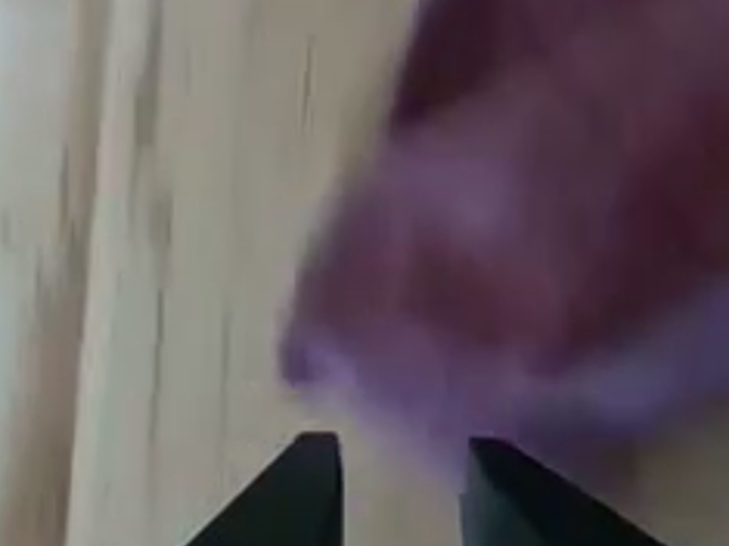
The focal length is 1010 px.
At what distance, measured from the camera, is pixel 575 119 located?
173 millimetres

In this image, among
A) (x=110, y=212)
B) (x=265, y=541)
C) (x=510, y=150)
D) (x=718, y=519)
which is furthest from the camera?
(x=110, y=212)

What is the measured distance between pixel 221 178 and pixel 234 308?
1.12 inches

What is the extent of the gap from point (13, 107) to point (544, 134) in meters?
0.127

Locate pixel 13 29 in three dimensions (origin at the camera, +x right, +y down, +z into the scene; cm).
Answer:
(-8.4, -5.8, 24.0)

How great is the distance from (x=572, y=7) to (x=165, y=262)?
3.59 inches

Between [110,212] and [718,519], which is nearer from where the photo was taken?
[718,519]

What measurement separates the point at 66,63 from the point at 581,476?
14.8cm

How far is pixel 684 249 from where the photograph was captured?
6.25 inches

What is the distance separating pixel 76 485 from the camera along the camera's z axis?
0.633 ft

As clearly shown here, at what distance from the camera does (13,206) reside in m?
0.222

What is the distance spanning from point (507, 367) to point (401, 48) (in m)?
0.070

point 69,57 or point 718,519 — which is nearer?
point 718,519

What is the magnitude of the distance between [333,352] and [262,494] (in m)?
0.089

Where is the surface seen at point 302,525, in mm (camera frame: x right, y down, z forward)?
(-5, 21, 81)

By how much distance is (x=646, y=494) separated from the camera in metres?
0.155

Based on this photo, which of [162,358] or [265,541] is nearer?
[265,541]

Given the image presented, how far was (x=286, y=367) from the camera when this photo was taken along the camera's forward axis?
0.184m

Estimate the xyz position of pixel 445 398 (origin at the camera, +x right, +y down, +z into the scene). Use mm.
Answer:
(13, 21, 164)

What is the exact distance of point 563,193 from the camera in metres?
0.169

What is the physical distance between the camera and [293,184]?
0.197m

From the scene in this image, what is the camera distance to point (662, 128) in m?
0.167

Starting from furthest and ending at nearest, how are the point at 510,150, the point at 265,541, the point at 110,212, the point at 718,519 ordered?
the point at 110,212 → the point at 510,150 → the point at 718,519 → the point at 265,541
